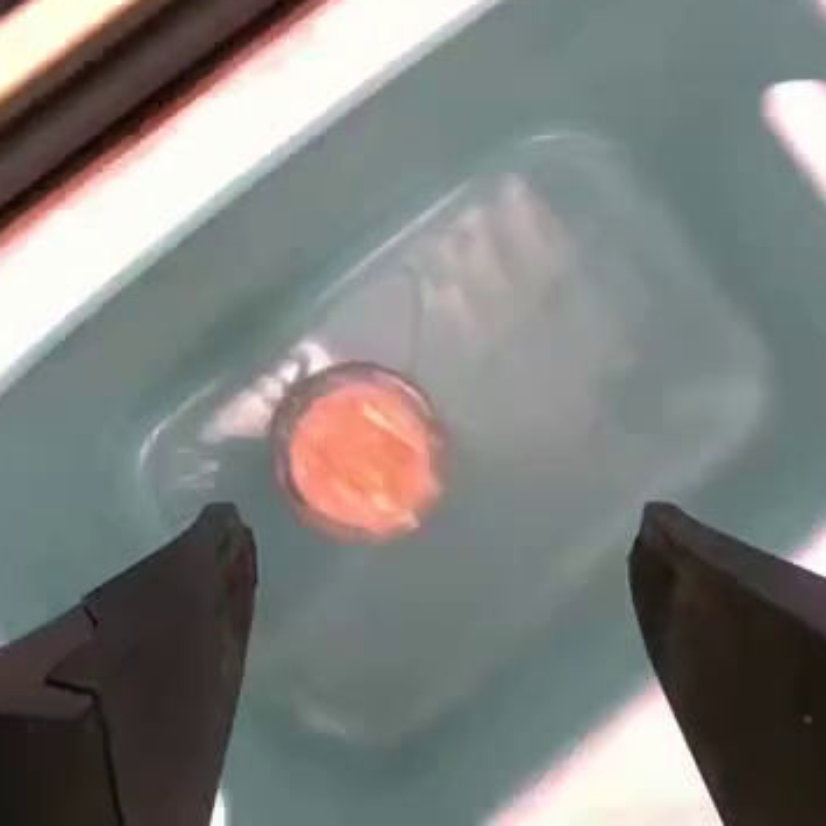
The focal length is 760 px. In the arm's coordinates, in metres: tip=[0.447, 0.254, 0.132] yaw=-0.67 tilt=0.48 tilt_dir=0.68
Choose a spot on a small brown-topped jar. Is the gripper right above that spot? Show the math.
Small brown-topped jar: pixel (365, 451)
Where the gripper would land: (398, 532)
Offset right in the image ≈ -0.007 m
Offset up in the image ≈ 0.016 m
Image right, in the arm's axes = (cos(yaw), sin(yaw)) = (cos(-0.67), sin(-0.67)) = (0.784, -0.621)
Image up, in the arm's axes = (-sin(yaw), cos(yaw)) = (0.621, 0.784)
Move = offset right * image right + offset up * image up = -0.007 * (0.784, -0.621) + 0.016 * (0.621, 0.784) = (0.004, 0.017) m
Target = tip + move = (0.447, 0.254) + (0.004, 0.017) = (0.451, 0.271) m
Length of the move = sqrt(0.004^2 + 0.017^2) = 0.017 m
Lined up (within 0.02 m)? 0.017 < 0.02, so yes
